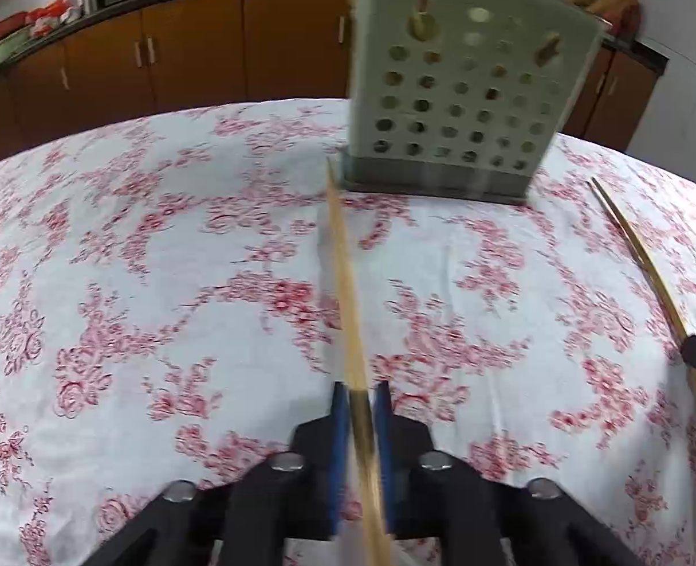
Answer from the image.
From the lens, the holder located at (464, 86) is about 155 mm away.
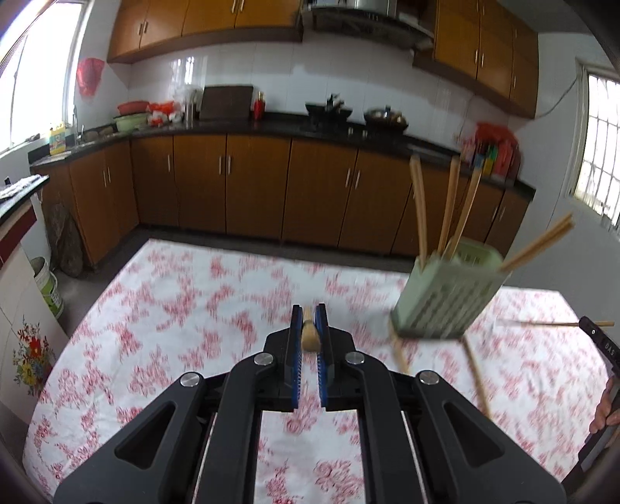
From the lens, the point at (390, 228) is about 1497 mm away.
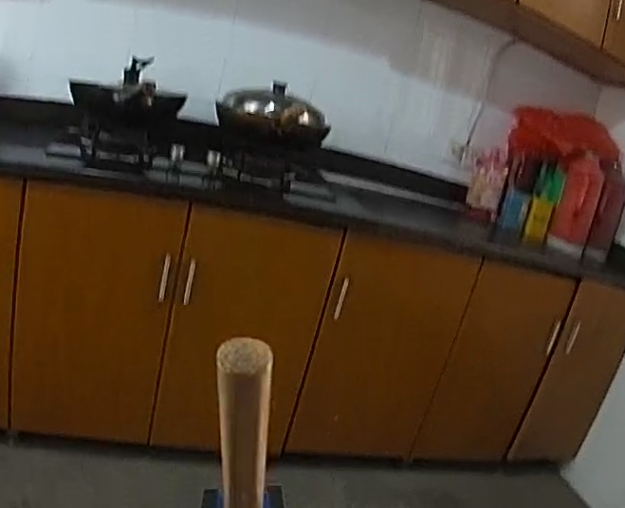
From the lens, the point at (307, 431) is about 1567 mm away.
